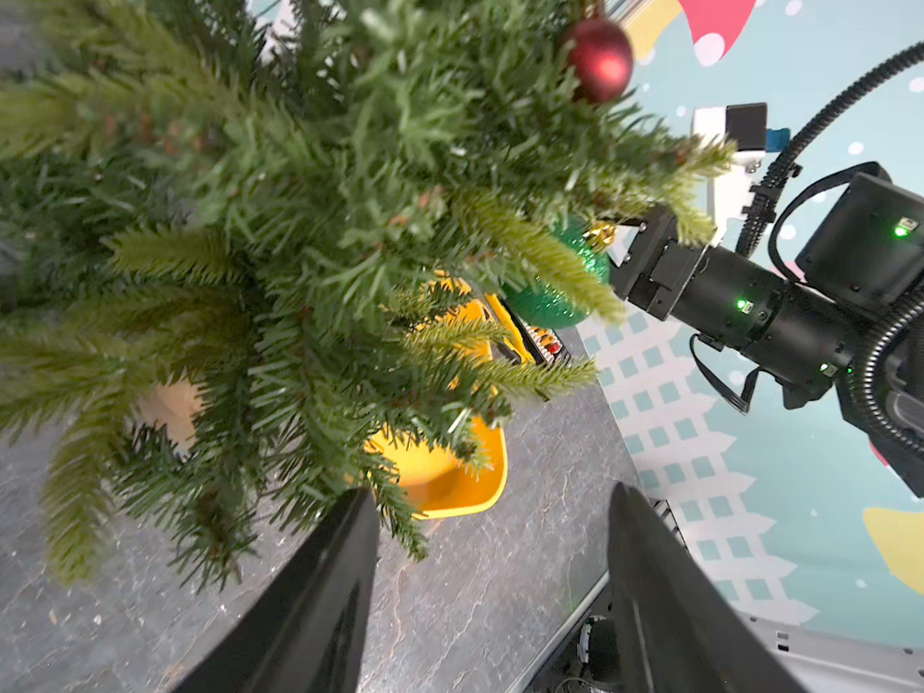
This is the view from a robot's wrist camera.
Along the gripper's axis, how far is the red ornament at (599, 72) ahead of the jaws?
About 0.094 m along the axis.
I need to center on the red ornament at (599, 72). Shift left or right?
For the red ornament at (599, 72), it's right.
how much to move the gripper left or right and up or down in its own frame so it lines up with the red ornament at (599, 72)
The gripper should go 0.037 m to the right and 0.087 m up.
